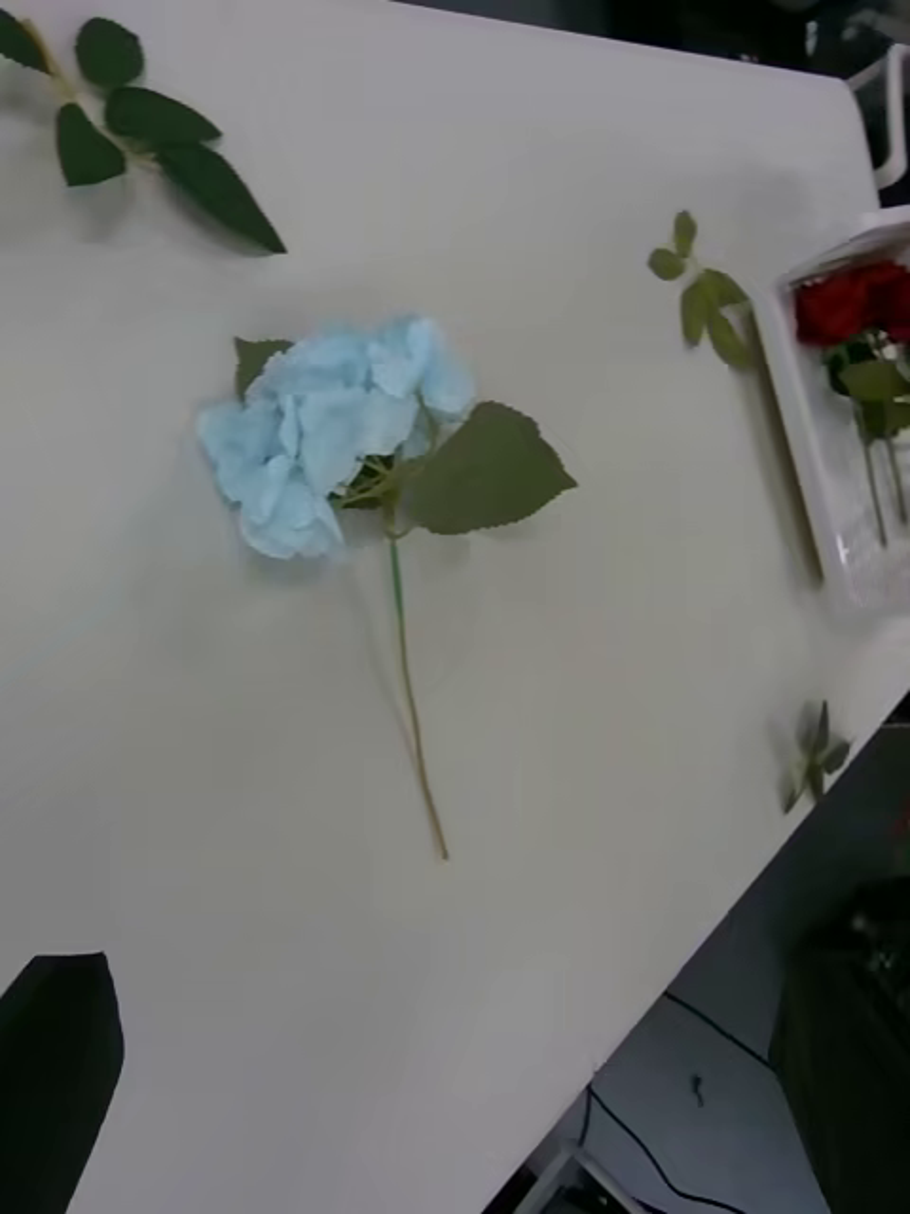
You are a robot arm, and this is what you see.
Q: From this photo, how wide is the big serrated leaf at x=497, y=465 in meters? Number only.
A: 0.090
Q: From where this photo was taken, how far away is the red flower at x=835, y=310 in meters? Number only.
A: 0.729
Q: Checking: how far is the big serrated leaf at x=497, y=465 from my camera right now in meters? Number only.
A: 0.432
